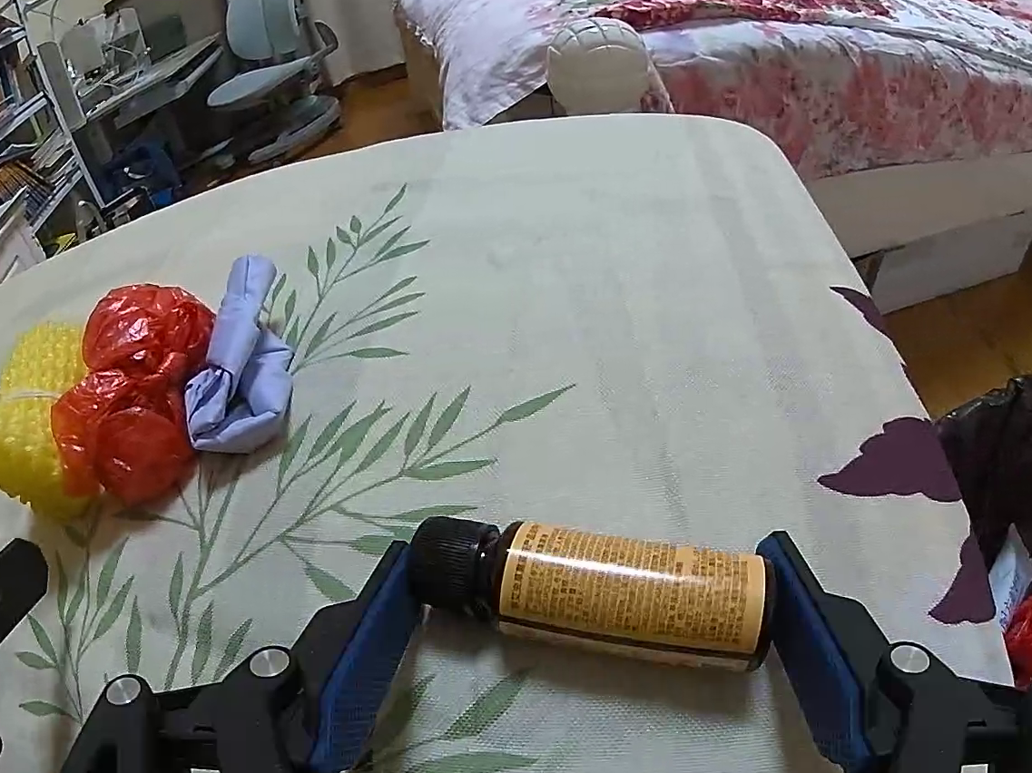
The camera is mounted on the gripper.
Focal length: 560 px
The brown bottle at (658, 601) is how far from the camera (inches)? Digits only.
4
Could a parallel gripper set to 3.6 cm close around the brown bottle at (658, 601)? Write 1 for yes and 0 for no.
1
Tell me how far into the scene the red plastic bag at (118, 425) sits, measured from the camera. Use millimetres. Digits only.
117
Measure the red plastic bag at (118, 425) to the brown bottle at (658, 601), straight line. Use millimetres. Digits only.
151
